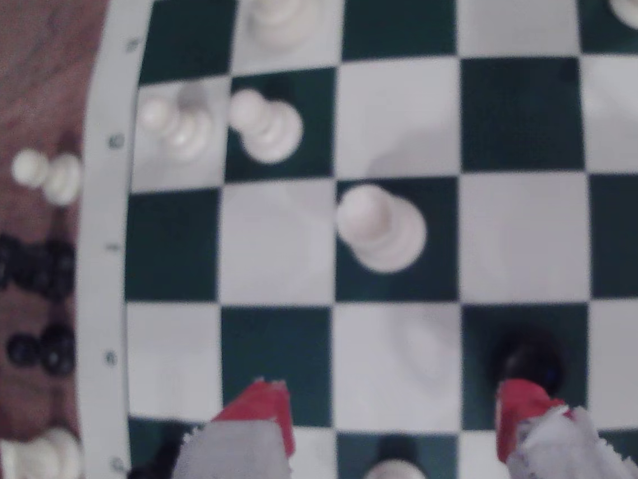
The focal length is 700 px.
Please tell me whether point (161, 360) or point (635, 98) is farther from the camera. Point (161, 360).
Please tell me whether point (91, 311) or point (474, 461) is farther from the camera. Point (91, 311).
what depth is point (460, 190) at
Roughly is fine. 20 cm.
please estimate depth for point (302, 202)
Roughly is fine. 21 cm.
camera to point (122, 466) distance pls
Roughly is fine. 22 cm.
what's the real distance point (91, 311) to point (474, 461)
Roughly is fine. 14 cm.
